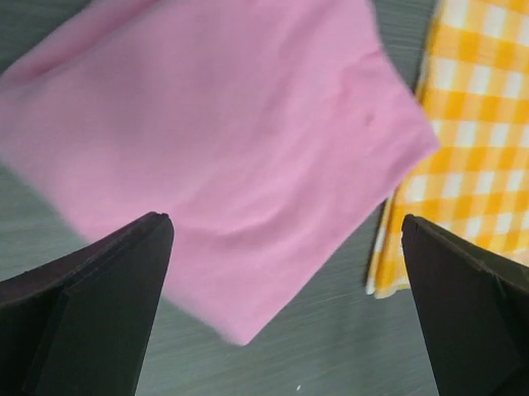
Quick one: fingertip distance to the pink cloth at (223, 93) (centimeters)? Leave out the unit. 11
